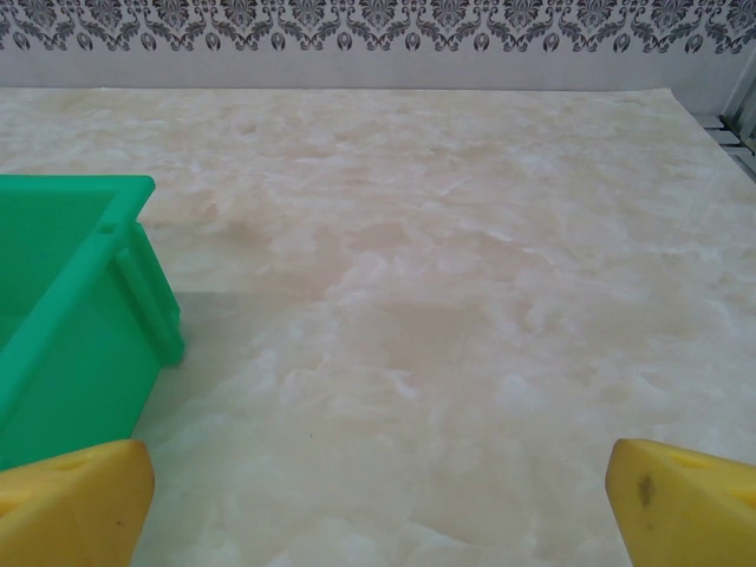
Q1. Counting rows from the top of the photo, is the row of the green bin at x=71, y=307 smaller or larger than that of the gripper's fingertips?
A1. smaller

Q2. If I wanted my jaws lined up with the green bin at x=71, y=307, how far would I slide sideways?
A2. left: 9.2 cm

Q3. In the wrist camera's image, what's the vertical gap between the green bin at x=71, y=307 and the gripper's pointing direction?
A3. up: 0.7 cm

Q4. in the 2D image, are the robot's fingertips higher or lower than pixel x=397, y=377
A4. lower

